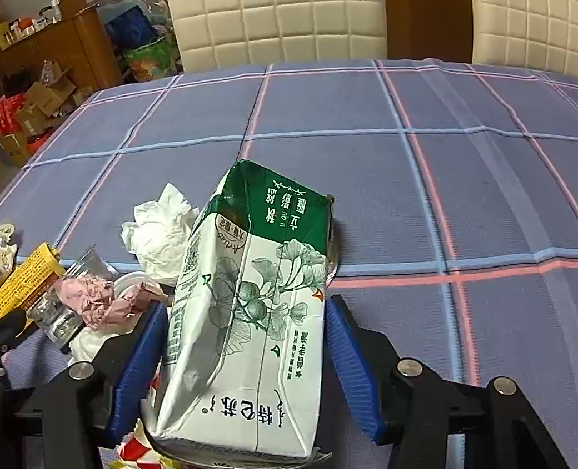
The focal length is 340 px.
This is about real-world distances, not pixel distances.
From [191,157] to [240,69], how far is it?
23.0cm

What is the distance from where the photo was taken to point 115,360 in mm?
76

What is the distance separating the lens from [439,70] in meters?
0.411

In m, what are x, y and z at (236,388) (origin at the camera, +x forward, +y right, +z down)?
(0.089, -0.014, 0.044)

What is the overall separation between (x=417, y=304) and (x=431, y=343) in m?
0.026

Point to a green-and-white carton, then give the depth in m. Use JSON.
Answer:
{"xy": [251, 312], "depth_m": 0.105}

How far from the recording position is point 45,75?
161.6 cm

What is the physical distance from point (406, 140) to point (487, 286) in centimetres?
16.4

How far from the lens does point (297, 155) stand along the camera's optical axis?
29.9cm

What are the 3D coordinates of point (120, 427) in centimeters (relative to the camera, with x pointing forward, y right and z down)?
(6.2, -3.7, 4.5)

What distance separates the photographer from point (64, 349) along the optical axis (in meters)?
0.183

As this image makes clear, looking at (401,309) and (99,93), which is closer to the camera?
(401,309)

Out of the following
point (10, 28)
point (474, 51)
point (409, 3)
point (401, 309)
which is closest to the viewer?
point (401, 309)

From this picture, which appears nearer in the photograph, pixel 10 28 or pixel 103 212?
pixel 103 212

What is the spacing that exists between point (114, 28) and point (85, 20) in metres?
0.518

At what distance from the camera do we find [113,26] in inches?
78.29

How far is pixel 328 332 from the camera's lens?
11.3 cm

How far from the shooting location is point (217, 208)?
0.380ft
